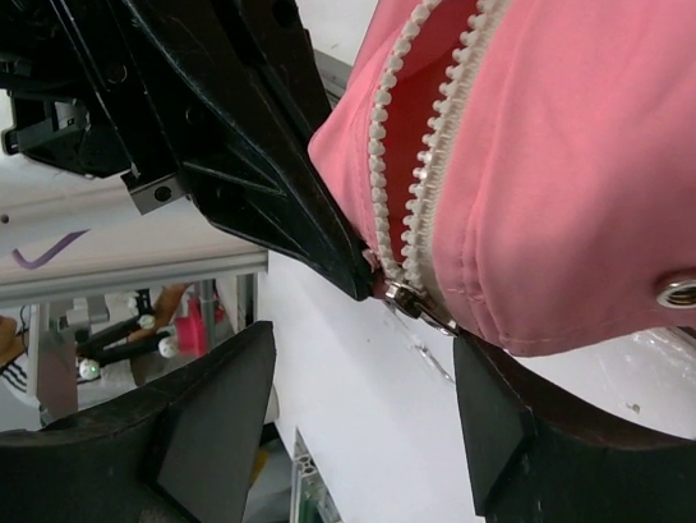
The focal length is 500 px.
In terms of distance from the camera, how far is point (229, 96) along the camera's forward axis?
14.4 centimetres

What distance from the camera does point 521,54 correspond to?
97 mm

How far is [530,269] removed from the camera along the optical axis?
99 millimetres

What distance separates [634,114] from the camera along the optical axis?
85mm

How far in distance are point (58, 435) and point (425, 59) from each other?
0.327 ft

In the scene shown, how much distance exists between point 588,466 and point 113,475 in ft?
0.188

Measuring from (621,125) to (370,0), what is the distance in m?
0.403

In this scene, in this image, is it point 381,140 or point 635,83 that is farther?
point 381,140

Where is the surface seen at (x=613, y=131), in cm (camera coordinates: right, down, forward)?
(4.8, -2.4, 8.7)

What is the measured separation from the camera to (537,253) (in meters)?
0.098

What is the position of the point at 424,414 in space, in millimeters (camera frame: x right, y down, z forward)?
(68, 135, 435)

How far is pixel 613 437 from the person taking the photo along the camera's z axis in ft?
0.224

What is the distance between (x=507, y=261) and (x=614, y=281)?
0.025m

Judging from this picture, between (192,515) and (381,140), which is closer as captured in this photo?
(192,515)

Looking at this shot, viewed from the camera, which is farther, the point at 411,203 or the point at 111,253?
the point at 111,253

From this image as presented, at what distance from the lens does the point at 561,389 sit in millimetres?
94

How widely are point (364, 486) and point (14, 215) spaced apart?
0.446 m

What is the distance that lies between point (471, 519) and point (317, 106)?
0.362 meters

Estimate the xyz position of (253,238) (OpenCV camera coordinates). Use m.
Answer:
(-0.032, -0.008, 0.176)

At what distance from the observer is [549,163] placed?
0.313 feet

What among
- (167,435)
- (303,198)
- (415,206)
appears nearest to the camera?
(167,435)

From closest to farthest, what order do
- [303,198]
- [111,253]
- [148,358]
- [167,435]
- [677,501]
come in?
1. [677,501]
2. [167,435]
3. [303,198]
4. [111,253]
5. [148,358]

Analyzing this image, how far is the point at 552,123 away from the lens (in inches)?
3.74
